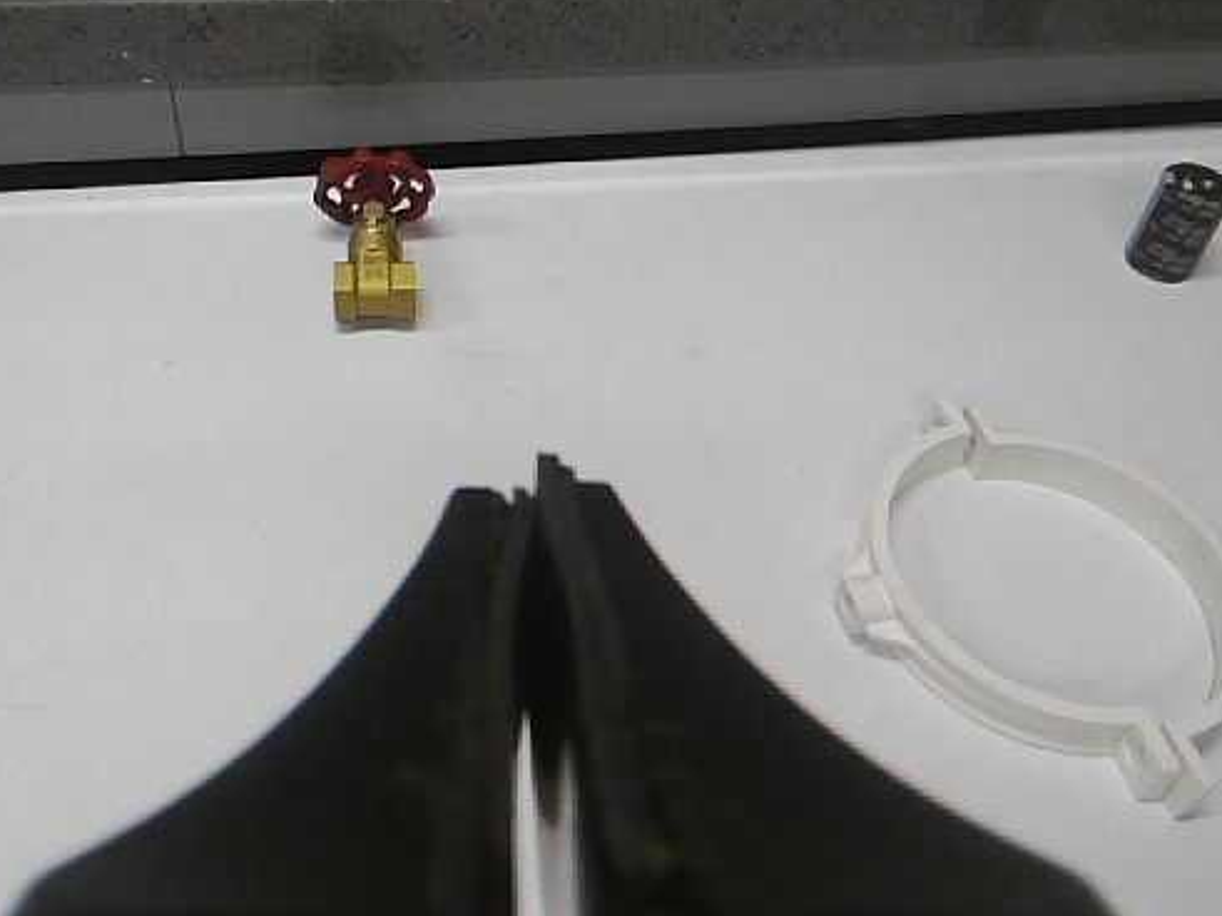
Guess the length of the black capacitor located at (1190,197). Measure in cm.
approximately 5.3 centimeters
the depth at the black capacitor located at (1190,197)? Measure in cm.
approximately 51.5 centimeters
